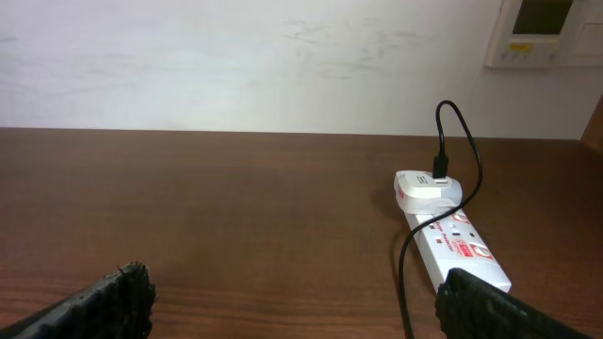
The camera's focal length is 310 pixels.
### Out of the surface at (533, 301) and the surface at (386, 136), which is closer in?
The surface at (533, 301)

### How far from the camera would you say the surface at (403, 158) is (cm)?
53.2 centimetres

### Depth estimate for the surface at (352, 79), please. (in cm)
57.1 centimetres

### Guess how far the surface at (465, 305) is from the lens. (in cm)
8.2 centimetres

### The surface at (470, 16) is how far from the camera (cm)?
51.3 centimetres

